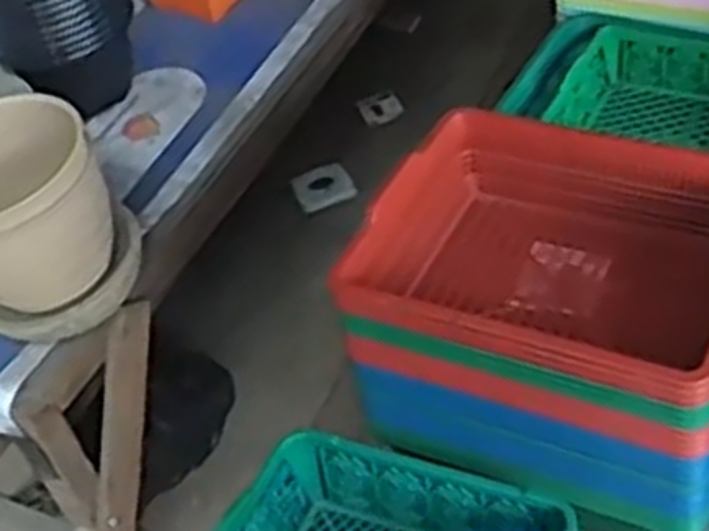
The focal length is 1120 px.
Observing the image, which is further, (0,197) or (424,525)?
(0,197)

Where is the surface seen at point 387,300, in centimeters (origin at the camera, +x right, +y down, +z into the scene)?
(3.1, 3.3, 105.5)

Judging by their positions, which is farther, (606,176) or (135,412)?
(135,412)

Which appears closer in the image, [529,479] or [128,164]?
[529,479]

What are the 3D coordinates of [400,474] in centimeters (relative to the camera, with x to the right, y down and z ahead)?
(4.7, 21.5, 115.1)

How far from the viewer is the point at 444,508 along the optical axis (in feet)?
3.749

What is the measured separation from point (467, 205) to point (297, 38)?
0.728 meters

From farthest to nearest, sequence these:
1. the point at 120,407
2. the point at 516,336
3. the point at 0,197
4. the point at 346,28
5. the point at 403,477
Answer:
the point at 346,28, the point at 120,407, the point at 0,197, the point at 403,477, the point at 516,336

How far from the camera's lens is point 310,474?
3.890 ft

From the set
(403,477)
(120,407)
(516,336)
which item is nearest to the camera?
(516,336)

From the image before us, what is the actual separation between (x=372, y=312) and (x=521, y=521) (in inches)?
10.12

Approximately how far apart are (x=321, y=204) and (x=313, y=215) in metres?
0.030

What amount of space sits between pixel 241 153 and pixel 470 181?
22.82 inches

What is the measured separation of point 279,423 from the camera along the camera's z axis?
199.2cm

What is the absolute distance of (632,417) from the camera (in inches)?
38.72

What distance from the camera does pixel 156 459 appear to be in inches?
74.32

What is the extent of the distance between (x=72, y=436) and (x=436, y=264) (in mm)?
657

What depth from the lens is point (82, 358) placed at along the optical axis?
5.026 ft

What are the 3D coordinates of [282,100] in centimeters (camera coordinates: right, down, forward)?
(-11.4, -26.2, 180.1)

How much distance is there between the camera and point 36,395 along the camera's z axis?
1.479 metres

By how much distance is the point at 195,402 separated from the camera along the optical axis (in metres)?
1.976

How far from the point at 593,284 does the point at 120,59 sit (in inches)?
36.10

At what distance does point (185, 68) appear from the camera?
186.6 centimetres
